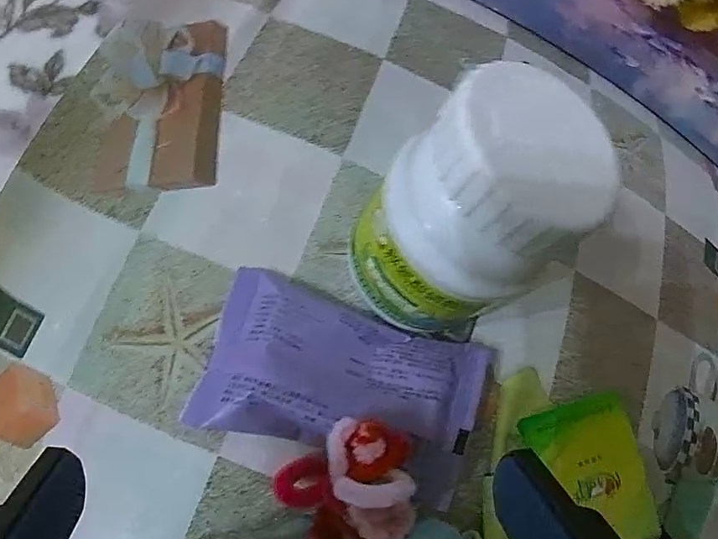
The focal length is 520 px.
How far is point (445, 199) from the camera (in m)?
0.12
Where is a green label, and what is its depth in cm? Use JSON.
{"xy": [392, 287], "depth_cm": 16.8}
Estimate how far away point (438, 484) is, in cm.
17.1
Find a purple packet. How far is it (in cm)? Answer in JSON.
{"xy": [294, 363], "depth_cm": 17.5}
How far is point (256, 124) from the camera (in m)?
0.22
